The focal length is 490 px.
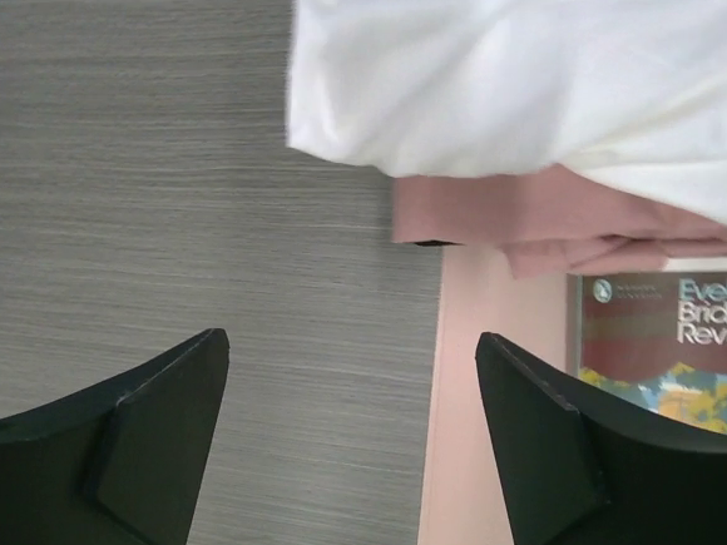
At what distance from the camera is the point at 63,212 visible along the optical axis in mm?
320

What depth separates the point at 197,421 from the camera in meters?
0.122

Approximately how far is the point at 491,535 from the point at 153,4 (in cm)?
37.7

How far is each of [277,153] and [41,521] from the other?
0.797 ft

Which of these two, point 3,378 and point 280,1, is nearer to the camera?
point 280,1

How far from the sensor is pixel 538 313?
0.883ft

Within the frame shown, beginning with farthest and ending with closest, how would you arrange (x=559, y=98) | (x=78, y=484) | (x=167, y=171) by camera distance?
1. (x=167, y=171)
2. (x=559, y=98)
3. (x=78, y=484)

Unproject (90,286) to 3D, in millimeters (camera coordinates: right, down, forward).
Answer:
(-184, 9, 328)

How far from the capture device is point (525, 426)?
0.107 m

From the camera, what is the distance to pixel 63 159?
31.2 centimetres

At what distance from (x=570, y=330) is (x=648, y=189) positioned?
98mm

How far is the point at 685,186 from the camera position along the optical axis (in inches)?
7.39

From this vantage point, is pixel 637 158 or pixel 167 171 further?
pixel 167 171

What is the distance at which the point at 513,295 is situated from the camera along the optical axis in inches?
10.65

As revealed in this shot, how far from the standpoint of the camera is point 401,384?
0.976 ft

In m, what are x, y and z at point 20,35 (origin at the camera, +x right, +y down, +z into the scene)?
(-0.212, -0.146, 0.301)

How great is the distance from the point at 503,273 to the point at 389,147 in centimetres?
11.7

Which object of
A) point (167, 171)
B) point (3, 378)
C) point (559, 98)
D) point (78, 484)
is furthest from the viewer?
point (3, 378)

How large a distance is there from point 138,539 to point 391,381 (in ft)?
0.713

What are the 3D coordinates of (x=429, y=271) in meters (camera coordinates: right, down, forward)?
(0.037, -0.001, 0.281)

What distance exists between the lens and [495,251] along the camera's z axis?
0.268m

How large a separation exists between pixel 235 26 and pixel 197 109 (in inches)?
2.00
